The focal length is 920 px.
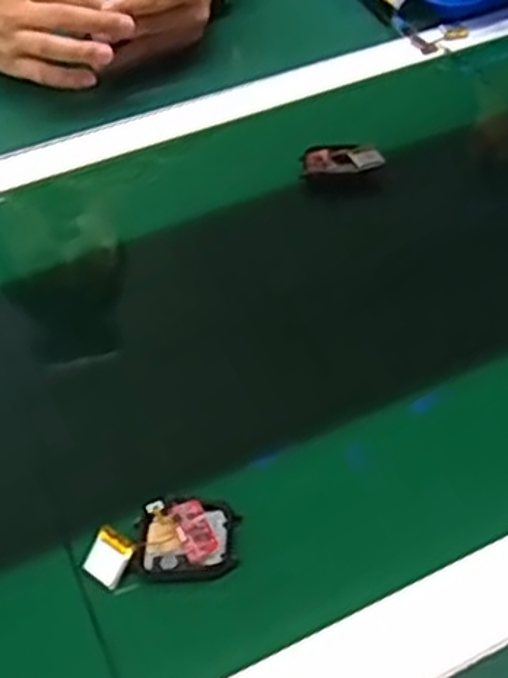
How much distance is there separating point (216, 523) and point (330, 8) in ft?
1.909

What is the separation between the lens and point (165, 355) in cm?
146.7

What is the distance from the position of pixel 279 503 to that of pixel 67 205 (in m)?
0.809

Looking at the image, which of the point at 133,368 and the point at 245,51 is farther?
the point at 133,368

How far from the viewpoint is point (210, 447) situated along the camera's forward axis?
5.002 ft

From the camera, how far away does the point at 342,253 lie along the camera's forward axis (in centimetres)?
142.0

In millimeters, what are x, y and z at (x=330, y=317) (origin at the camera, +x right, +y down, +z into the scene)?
(124, -34, 1486)

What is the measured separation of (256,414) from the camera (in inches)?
61.44

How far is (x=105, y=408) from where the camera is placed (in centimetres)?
141.6

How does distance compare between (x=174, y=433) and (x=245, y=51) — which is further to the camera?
(x=174, y=433)

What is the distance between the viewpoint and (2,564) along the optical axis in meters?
1.048

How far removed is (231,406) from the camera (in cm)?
153.6

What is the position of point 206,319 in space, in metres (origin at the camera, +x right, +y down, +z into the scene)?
(-0.075, -0.032, 1.481)

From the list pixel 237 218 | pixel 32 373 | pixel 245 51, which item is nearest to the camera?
pixel 245 51

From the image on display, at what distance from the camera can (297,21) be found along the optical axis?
859 mm

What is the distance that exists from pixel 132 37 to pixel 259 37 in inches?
7.68

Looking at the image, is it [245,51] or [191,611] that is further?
[245,51]

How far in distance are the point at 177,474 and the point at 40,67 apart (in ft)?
2.978

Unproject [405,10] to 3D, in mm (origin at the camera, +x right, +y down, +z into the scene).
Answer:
(132, -288, 791)

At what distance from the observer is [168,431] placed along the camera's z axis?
58.59 inches

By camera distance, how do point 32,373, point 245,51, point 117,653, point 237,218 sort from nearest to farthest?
point 117,653 → point 245,51 → point 32,373 → point 237,218

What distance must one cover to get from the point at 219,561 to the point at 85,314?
34.62 inches

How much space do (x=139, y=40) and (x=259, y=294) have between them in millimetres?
786
